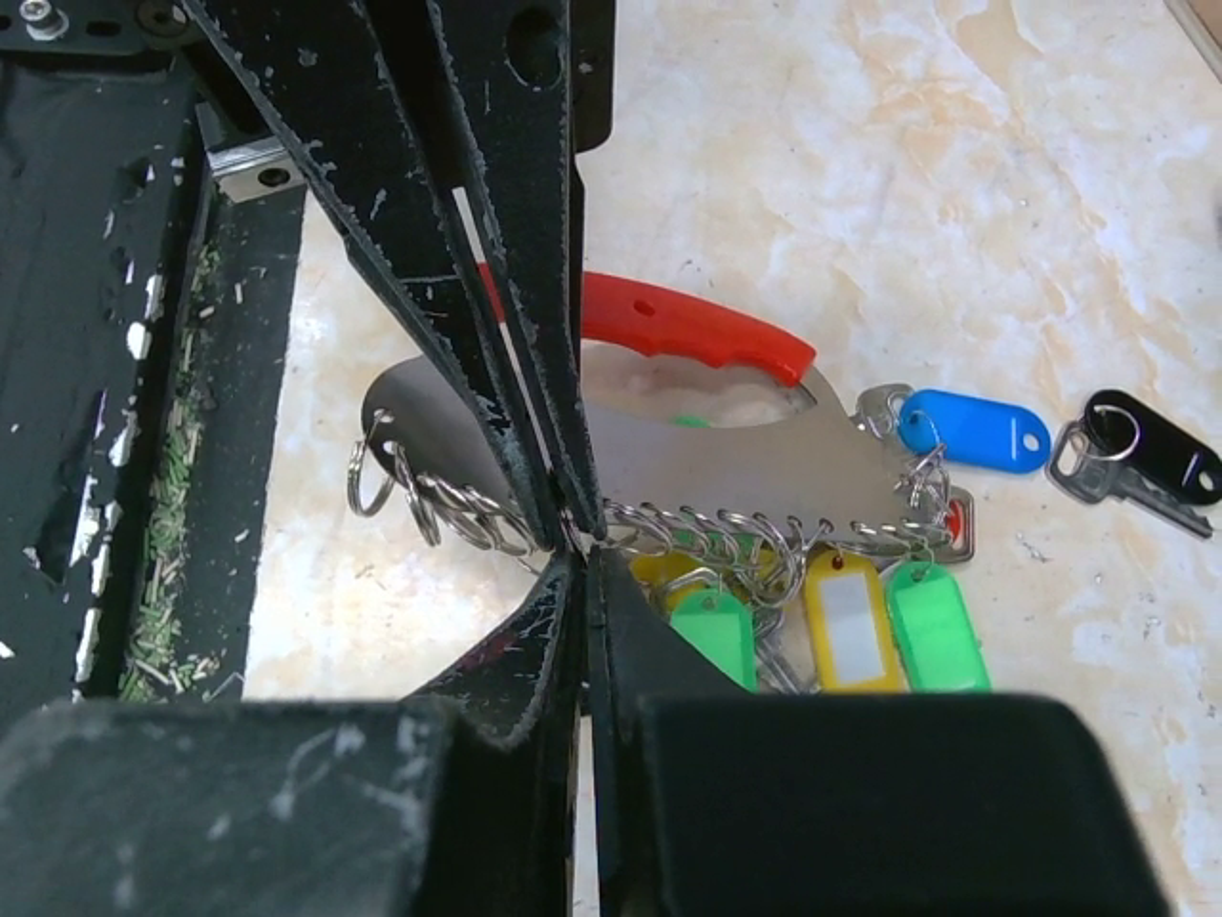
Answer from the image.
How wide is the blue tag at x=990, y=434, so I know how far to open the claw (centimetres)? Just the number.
2.0

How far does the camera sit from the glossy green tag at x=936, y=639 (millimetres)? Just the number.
212

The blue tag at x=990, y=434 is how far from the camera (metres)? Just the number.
0.223

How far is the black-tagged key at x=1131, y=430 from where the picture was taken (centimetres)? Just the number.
22.9

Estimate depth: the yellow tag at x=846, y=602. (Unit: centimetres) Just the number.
21.2

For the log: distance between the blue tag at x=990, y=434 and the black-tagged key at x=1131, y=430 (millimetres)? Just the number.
48

